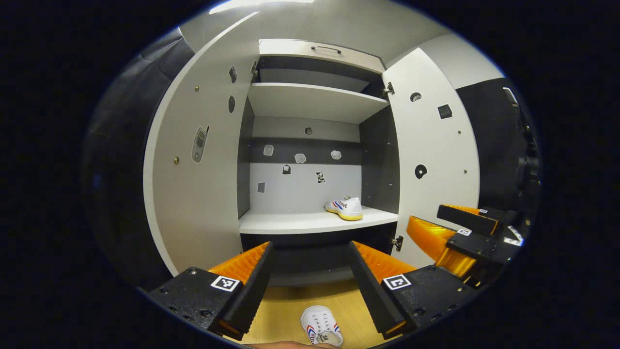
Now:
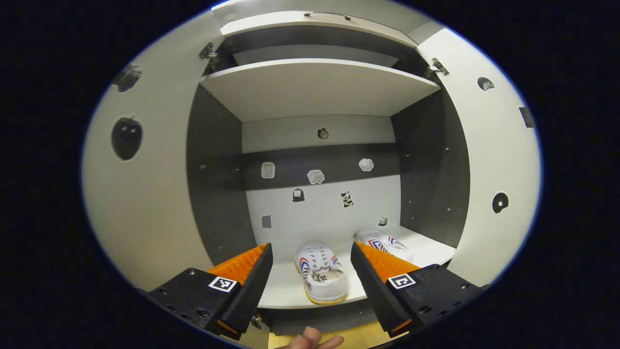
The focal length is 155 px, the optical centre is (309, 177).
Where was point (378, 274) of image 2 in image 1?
on the gripper
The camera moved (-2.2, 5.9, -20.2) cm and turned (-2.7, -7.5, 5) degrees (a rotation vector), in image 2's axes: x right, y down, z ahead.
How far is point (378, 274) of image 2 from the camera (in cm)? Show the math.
Match in image 1: it moves with the camera, so can't triangulate
Estimated depth ~ 7.8 cm
